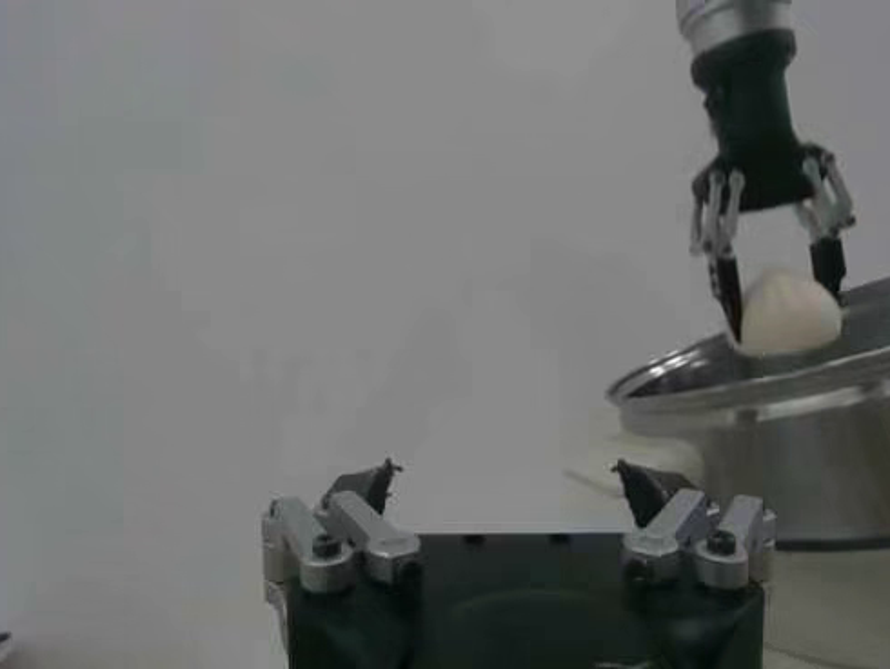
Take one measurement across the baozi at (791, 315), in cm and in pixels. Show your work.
Physical span ≈ 5.0 cm
Edges: (787, 354), (797, 274)
Span in pixels = sqrt((797 - 787)^2 + (354 - 274)^2) = 81 px
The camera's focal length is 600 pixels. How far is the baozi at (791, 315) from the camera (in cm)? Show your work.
Distance from the camera = focal length * physical span / span in pixels = 600 * 5.0 / 81 = 37.0 cm
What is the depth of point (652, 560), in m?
0.15
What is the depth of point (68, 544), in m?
0.57
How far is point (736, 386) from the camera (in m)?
0.25
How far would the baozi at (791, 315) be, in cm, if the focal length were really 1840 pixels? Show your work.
Distance from the camera = focal length * physical span / span in pixels = 1840 * 5.0 / 81 = 113.6 cm
